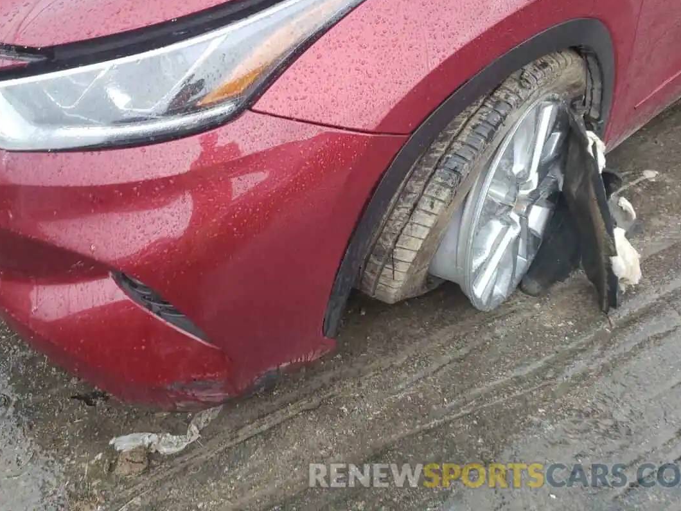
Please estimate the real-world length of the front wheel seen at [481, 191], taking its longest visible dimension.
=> 0.65 metres
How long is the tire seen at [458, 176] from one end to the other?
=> 0.63 metres
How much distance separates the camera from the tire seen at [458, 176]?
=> 1.66 metres
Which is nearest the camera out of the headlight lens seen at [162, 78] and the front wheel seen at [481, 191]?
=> the headlight lens
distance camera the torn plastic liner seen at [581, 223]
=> 2.01 metres
